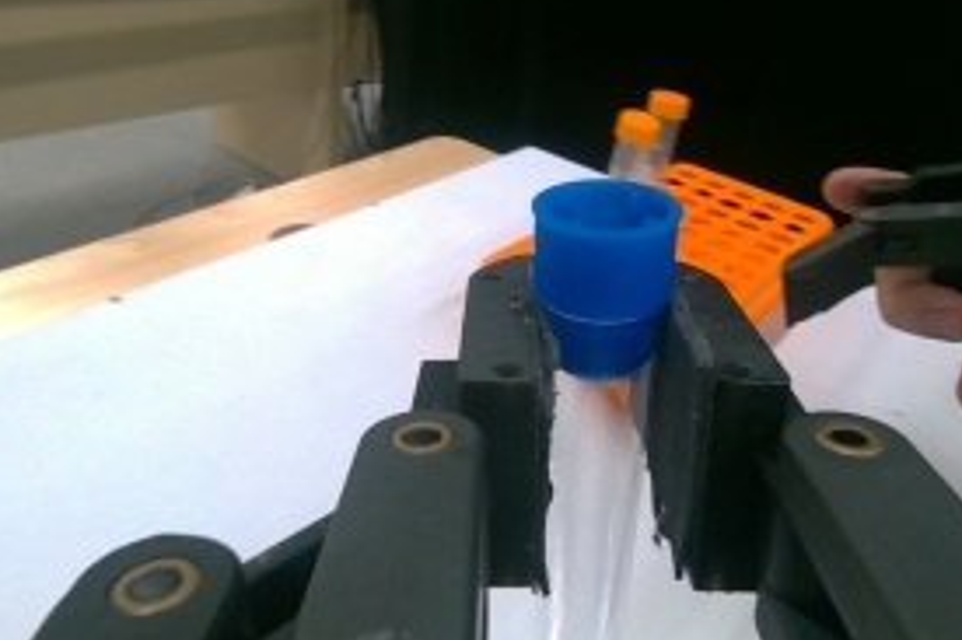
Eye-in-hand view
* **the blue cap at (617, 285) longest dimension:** 0.027 metres
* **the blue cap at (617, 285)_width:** 0.017 metres
